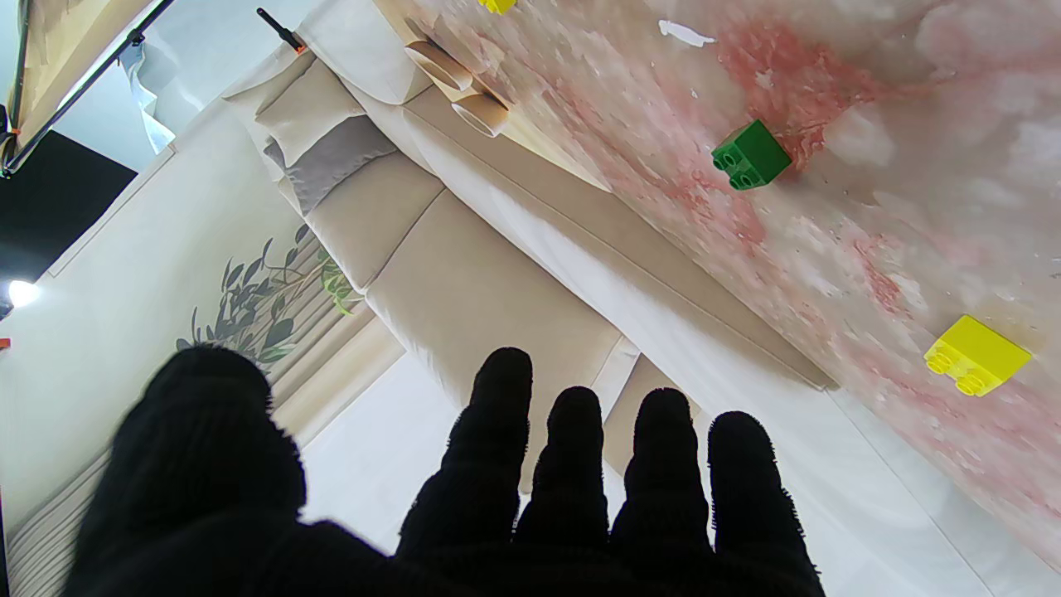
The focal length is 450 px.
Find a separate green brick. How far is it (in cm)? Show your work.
Location: (749, 156)
Edges: (731, 134), (768, 182)
Span in pixels = √((768 − 731)² + (182 − 134)²) = 61 px
Actual span ≈ 3.4 cm
Depth = focal length × actual span / span in pixels = 450 × 3.4 / 61 = 25.1 cm
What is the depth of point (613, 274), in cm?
57.8
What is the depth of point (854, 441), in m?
0.448
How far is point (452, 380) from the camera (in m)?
0.589
